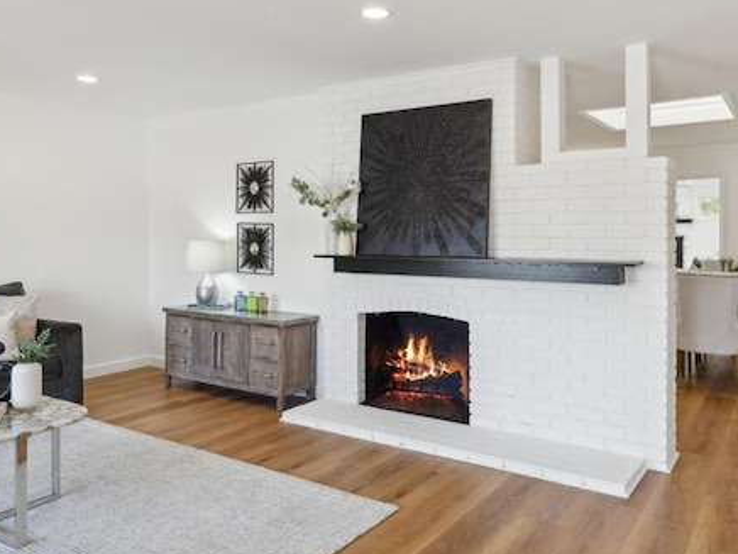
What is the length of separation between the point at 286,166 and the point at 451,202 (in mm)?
1678

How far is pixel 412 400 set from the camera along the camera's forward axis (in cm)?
446

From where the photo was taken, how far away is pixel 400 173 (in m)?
4.19

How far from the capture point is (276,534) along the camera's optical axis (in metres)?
2.74

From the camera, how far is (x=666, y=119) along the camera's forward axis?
5944 millimetres

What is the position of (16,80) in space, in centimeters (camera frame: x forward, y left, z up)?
(462, 251, 141)

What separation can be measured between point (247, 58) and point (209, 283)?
2.20m

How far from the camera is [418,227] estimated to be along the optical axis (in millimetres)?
4120

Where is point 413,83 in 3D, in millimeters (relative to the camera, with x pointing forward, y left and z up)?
(4159, -304, 1298)

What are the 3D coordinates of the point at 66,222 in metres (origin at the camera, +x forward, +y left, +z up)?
(5.55, 2.56, 0.47)

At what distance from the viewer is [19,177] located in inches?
205

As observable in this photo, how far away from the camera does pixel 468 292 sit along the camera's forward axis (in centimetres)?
404

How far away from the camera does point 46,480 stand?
341 cm

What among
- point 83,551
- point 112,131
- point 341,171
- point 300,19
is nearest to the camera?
point 83,551

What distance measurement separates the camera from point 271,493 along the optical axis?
10.4ft

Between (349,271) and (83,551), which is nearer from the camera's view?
(83,551)

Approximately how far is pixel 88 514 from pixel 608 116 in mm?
5237

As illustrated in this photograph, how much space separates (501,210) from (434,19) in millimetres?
1295

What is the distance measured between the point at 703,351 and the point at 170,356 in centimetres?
441

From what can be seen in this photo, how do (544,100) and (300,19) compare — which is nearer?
(300,19)

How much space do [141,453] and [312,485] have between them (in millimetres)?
1144

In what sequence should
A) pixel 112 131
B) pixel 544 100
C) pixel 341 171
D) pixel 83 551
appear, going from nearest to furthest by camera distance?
pixel 83 551 → pixel 544 100 → pixel 341 171 → pixel 112 131

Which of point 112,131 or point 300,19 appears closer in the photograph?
point 300,19
